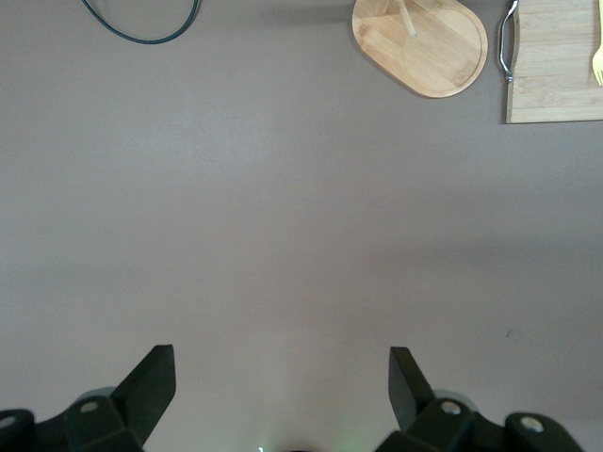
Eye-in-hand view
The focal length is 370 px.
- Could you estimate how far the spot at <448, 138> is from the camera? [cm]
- Approximately 58.8 centimeters.
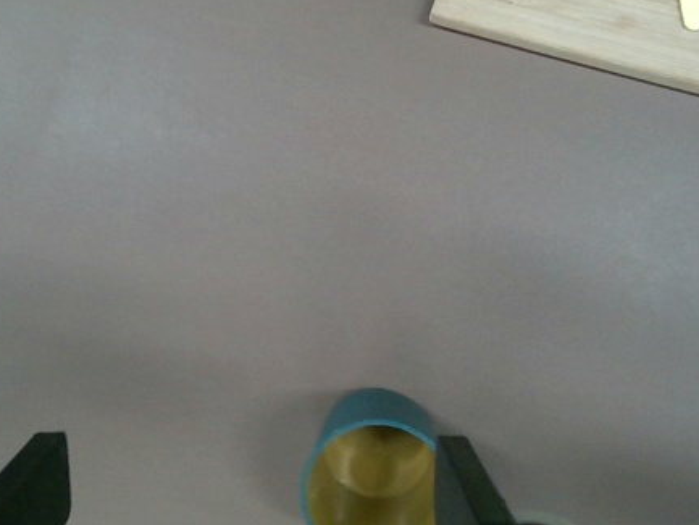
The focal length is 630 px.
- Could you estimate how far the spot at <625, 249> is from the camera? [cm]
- Approximately 42.7 centimeters.
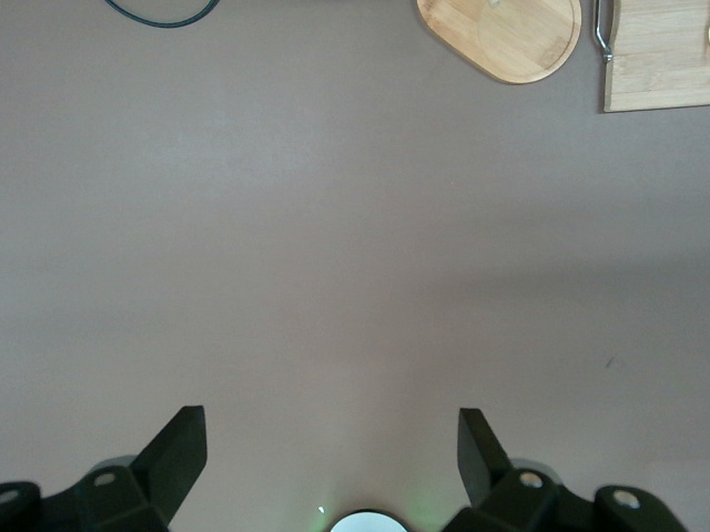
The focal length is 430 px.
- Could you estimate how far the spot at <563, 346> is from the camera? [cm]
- Approximately 63.8 centimeters.
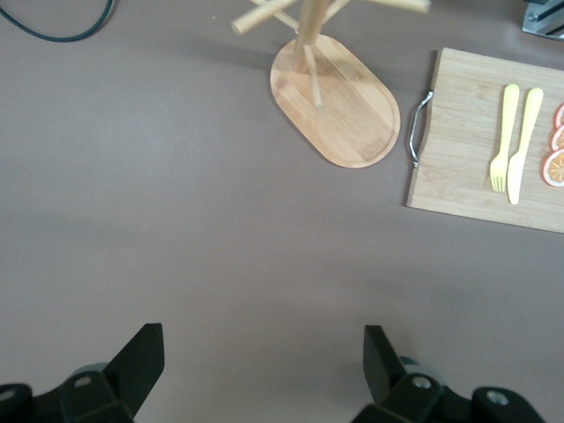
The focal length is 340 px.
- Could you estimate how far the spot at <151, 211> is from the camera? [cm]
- Approximately 52.3 centimeters.
